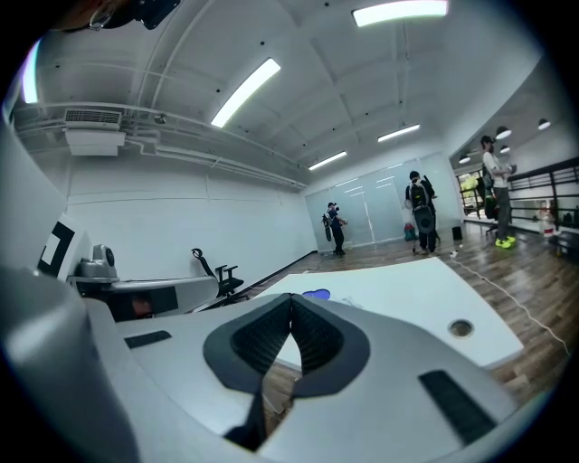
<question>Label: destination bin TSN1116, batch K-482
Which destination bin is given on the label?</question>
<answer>The destination bin is TSN1116.</answer>
<question>How far is pixel (239, 201) located from the tabletop seen at (407, 294)? Reply in plain English.</question>
<answer>approx 10.8 feet</answer>
<question>Compute the depth of the tabletop seen at (407, 294) in camera coordinates. Reply in plain English.</question>
<answer>About 1.1 feet from the camera.</answer>
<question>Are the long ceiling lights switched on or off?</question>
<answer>The ceiling lights are switched on.</answer>
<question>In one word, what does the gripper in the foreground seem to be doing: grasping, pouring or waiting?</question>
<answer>Waiting</answer>
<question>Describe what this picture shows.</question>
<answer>A wide fisheye view past a dark-tipped gripper shows a white table in a bright room with a wooden floor, an office chair and a few people standing in the background.</answer>
